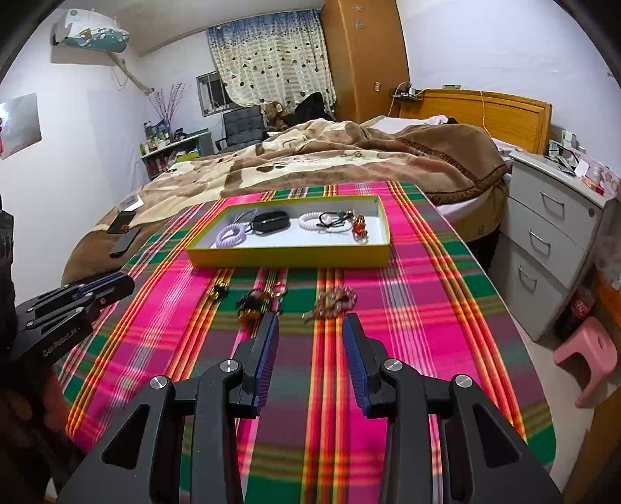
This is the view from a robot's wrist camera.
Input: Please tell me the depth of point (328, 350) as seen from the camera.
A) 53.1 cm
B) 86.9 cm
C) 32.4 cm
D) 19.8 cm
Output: D
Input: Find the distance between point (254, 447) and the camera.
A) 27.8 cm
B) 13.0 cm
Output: B
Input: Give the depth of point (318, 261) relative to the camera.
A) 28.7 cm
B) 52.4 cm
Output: A
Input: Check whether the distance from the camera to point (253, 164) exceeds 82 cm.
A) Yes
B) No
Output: A
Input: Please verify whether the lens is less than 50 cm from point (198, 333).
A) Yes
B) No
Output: A
